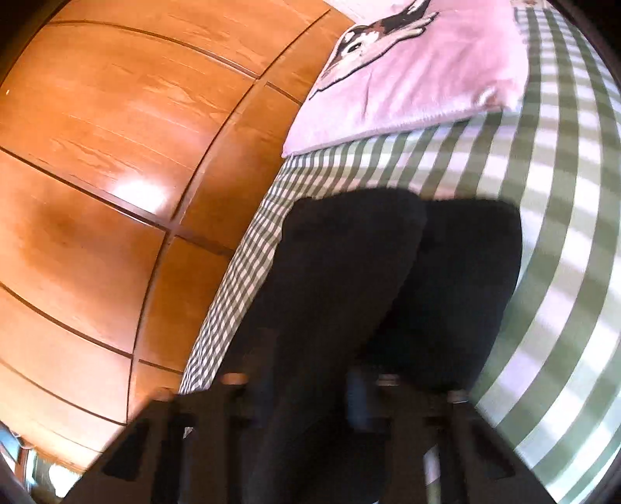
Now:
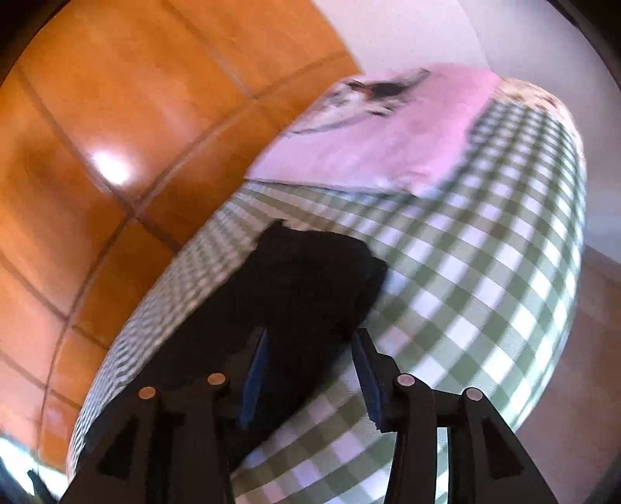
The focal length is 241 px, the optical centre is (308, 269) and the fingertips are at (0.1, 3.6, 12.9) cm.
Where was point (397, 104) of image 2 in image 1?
[426, 23]
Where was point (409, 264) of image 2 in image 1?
[532, 196]
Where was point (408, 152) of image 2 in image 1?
[480, 57]
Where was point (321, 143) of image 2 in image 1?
[357, 85]
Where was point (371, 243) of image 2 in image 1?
[473, 180]
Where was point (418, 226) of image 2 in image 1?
[524, 146]
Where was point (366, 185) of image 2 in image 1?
[438, 113]
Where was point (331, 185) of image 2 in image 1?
[390, 127]
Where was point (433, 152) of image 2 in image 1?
[504, 53]
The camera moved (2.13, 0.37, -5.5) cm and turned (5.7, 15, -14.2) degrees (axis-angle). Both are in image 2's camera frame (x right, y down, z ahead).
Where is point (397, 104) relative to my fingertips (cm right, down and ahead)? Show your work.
Match in image 1: (426, 23)
Lens distortion: too large to triangulate
Estimated depth ≈ 20.9 cm
Right of the camera ≈ 10.0 cm
Down from the camera ≈ -18.5 cm
From the fingertips = (right, down, depth) − fingertips = (10.0, -18.5, 20.9) − (0.1, 3.6, 12.9) = (9.9, -22.1, 8.0) cm
Between the fingers? no
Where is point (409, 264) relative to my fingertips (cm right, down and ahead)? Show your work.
Match in image 1: (532, 196)
Lens distortion: too large to triangulate
Estimated depth ≈ 15.0 cm
Right of the camera ≈ 6.7 cm
Down from the camera ≈ -0.3 cm
From the fingertips = (right, down, depth) − fingertips = (6.7, -0.3, 15.0) − (0.1, 3.6, 12.9) = (6.6, -3.9, 2.1) cm
Between the fingers? no
